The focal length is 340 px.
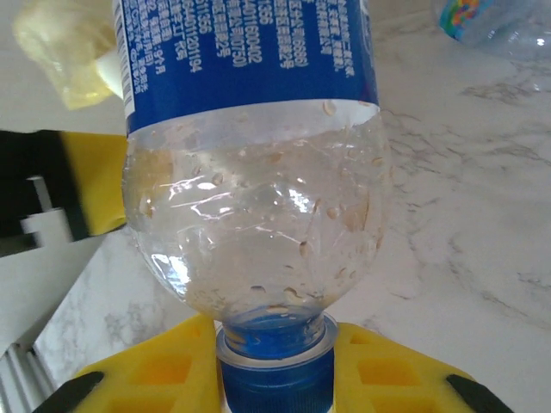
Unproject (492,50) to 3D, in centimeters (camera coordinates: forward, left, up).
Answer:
(36.0, -23.3, 17.1)

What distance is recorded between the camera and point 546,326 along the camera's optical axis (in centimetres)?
22.9

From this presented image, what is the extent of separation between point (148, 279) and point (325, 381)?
1.585 feet

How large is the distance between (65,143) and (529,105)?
1.258 feet

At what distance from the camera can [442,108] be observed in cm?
37.2

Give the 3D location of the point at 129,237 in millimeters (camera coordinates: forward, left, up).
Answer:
(603, 260, -50)

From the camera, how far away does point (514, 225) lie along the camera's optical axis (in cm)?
27.2

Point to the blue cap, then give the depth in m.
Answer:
[275,366], 0.068 m

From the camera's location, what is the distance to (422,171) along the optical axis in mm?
346

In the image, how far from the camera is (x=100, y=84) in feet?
1.080

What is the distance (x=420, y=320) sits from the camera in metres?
0.274

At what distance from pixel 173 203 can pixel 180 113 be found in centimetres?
1.7

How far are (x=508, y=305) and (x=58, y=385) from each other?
58.3cm

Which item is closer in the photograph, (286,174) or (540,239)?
(286,174)

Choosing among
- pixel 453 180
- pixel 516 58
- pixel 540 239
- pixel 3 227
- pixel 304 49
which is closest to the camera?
pixel 304 49

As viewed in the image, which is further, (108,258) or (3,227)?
(108,258)

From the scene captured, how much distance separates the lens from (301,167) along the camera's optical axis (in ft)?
0.205

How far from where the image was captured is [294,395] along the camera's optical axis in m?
0.069
